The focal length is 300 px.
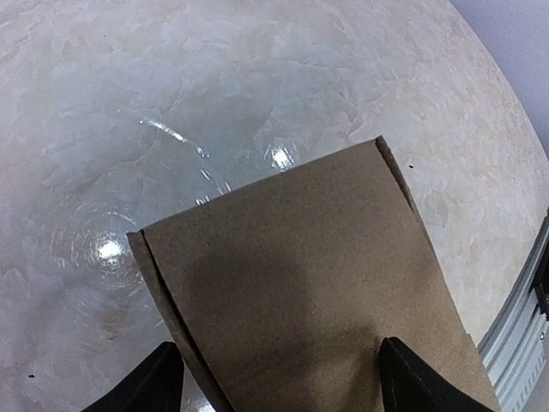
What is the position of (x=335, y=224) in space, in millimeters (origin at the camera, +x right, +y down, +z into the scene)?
(20, 6, 102)

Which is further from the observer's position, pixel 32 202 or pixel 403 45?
pixel 403 45

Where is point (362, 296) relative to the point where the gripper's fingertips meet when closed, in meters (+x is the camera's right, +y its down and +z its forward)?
(0.029, -0.020, 0.004)

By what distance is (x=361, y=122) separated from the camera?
212 millimetres

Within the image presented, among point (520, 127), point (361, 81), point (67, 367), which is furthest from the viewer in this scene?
point (520, 127)

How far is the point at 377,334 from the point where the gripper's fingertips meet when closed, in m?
0.035

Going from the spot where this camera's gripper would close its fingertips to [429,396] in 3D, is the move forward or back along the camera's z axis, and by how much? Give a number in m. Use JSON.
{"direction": "back", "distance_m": 0.037}

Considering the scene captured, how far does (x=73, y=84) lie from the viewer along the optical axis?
0.489 ft

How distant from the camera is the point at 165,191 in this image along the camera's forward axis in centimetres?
15.5

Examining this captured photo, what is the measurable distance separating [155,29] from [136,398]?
0.701 ft

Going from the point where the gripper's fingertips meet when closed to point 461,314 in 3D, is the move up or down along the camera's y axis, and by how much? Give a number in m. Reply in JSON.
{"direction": "down", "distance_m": 0.037}

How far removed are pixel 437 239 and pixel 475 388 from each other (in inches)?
5.10

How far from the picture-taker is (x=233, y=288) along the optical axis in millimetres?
88

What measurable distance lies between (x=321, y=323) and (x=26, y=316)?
147mm

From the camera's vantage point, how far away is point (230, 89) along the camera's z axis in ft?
0.598

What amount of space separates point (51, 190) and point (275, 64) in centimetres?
16.7

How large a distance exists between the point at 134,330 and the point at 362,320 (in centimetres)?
10.9

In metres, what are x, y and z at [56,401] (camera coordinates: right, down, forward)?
(-0.115, 0.102, 0.106)

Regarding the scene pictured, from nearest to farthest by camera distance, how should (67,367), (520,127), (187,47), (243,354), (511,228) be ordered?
(243,354), (67,367), (187,47), (511,228), (520,127)

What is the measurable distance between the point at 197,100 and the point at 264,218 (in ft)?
0.369

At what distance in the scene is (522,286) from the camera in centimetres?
24.5

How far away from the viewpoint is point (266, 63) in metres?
0.198

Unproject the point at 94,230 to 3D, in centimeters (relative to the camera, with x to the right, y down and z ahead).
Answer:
(-9.3, 1.2, 13.7)

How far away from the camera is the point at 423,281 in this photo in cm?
10.7

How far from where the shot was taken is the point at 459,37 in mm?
327

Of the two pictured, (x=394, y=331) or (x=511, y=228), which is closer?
(x=394, y=331)
